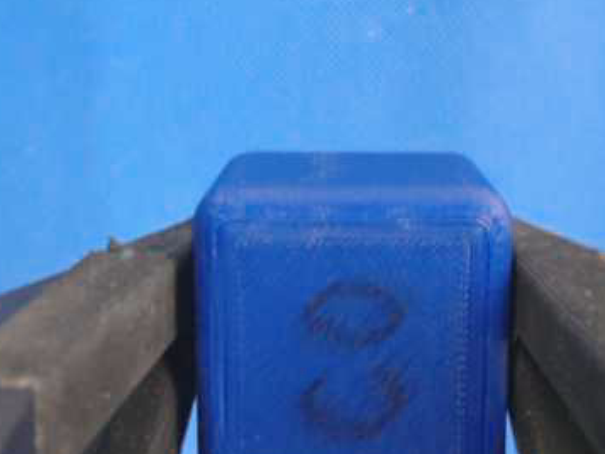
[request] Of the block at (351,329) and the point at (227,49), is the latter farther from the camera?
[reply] yes
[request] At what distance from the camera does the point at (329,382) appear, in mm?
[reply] Maybe 128mm.
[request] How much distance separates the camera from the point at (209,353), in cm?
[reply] Depth: 12.8cm.
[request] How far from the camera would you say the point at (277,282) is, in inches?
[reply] It's roughly 5.0in from the lens.
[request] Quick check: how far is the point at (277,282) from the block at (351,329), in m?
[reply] ~0.010m
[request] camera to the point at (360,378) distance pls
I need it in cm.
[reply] It's roughly 12.7cm from the lens.
